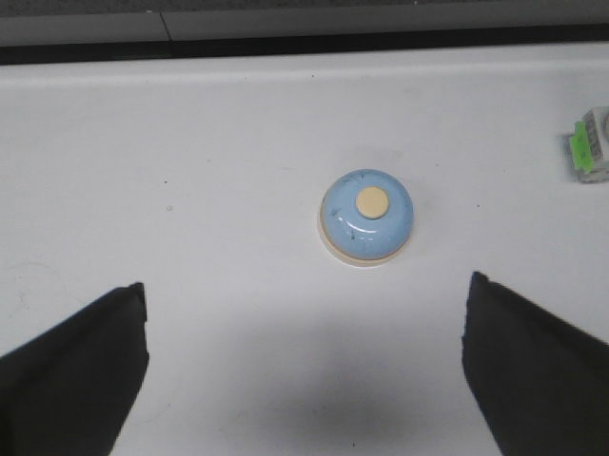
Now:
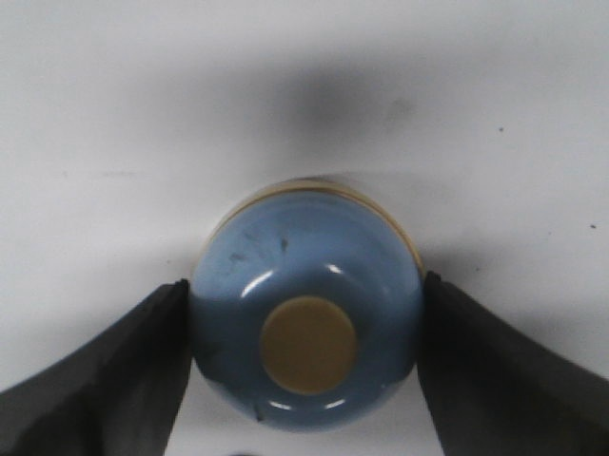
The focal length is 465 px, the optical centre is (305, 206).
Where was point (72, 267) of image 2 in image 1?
[259, 201]
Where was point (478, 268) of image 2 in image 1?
[430, 218]
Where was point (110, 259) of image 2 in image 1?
[275, 200]
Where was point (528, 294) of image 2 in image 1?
[453, 231]
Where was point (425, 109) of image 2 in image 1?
[407, 154]
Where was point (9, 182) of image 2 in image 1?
[240, 167]
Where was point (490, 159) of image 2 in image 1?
[434, 174]
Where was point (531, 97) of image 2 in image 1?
[450, 153]
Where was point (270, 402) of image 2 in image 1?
[348, 222]
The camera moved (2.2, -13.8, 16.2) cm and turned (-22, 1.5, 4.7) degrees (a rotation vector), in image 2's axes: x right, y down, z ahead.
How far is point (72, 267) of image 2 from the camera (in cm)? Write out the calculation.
Match in image 1: (259, 201)
Lens distortion: small
With the camera's turn undone = (259, 201) rotated by (22, -1.5, -4.7) degrees = (234, 17)
Shift in y = 17 - 267 = -250 px
Pixels from centre = 17 - 206 = -189 px
Depth = (focal length * move down - pixels from centre * move ahead) / shift = (465 * (-13.8) - (-189) * 16.2) / (-250) = (-6417 - (-3061.8)) / (-250) = -3355.2 / (-250) = 13.4 cm
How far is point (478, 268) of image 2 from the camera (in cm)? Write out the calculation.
Match in image 1: (430, 218)
Lens distortion: small
With the camera's turn undone = (430, 218) rotated by (22, -1.5, -4.7) degrees = (418, 22)
Shift in y = 22 - 268 = -246 px
Pixels from centre = 22 - 206 = -184 px
Depth = (focal length * move down - pixels from centre * move ahead) / shift = (465 * (-13.8) - (-184) * 16.2) / (-246) = (-6417 - (-2980.8)) / (-246) = -3436.2 / (-246) = 14.0 cm
